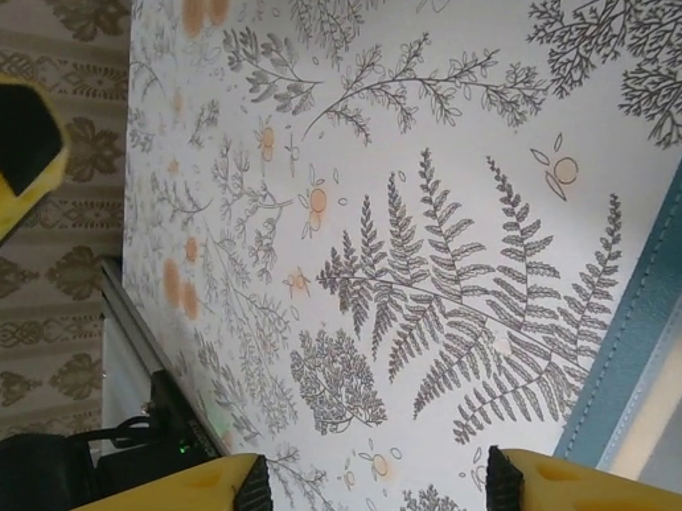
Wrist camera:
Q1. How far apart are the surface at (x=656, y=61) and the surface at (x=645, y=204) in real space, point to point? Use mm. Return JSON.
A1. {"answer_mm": 35}

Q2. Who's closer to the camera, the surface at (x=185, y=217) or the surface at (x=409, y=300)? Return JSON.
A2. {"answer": "surface at (x=409, y=300)"}

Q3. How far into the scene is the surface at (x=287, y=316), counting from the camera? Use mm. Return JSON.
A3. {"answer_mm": 275}

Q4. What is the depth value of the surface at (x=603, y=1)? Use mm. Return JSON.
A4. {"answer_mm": 132}

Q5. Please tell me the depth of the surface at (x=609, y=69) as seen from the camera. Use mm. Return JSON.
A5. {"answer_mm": 132}

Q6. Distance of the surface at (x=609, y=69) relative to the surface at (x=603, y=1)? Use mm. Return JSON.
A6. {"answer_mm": 18}

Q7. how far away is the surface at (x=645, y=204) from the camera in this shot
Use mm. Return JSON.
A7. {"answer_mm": 126}

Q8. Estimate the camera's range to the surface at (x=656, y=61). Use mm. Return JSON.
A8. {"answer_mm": 123}

